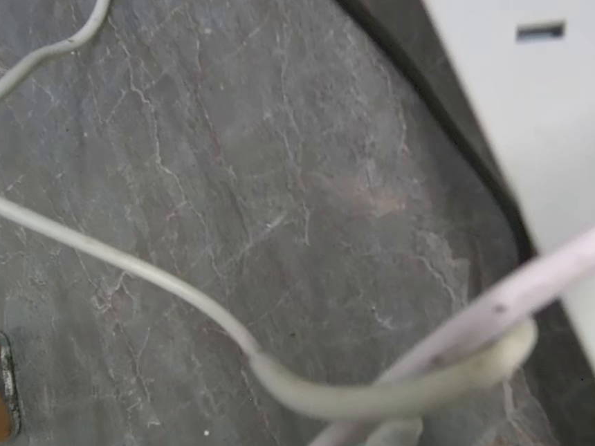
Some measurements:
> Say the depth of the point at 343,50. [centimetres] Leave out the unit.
12.8
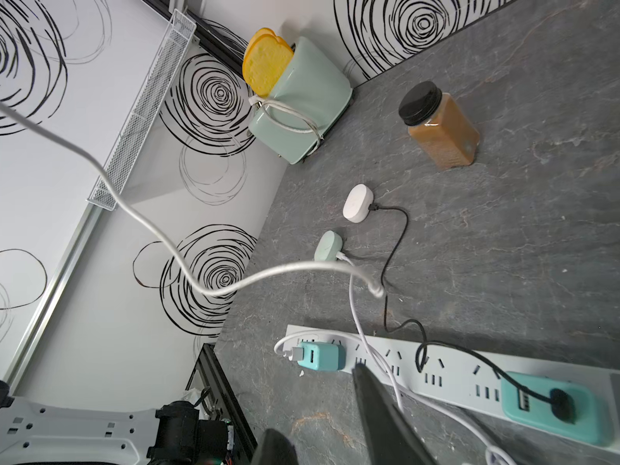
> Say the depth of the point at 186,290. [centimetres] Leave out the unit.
70.4
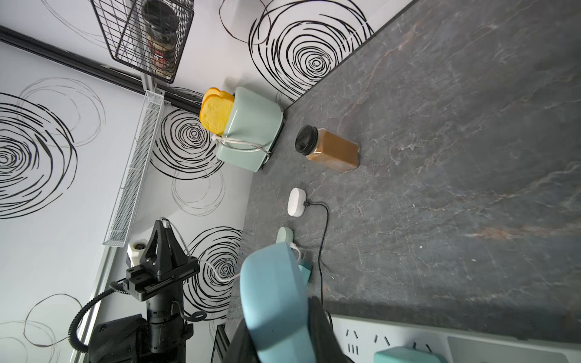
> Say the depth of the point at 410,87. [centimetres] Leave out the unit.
34.8
